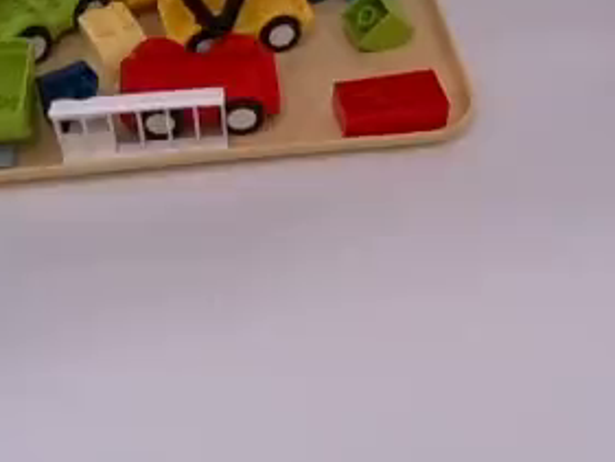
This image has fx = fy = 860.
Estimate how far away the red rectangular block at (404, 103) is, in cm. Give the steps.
Real size ≈ 6.6 cm
Edges: (336, 112), (445, 98)
Apparent size = √((445 − 336)² + (112 − 98)²) = 110 px
Distance = focal length × real size / apparent size = 860 × 6.6 / 110 = 51.6 cm
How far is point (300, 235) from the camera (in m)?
0.477
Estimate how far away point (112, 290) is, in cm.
45.1
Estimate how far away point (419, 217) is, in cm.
48.8
